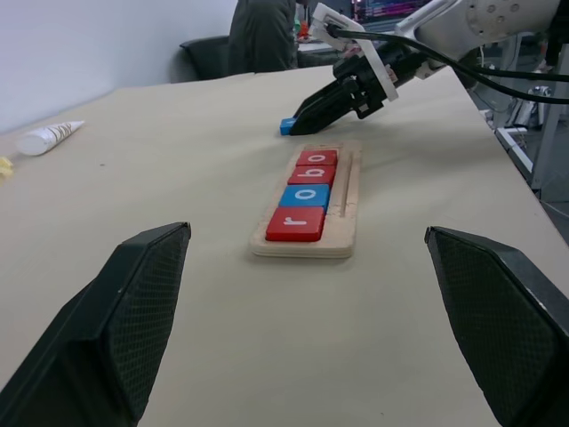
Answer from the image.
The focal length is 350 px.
Q: What's the depth of the spot at [110, 279] in this frame?
A: 66 mm.
Q: Now find how far the spot at [42, 132] is from the spot at [538, 298].
A: 549 mm.
Q: Compute the norm of the vector from the spot at [435, 164] to the spot at [395, 175].
A: 36 mm.
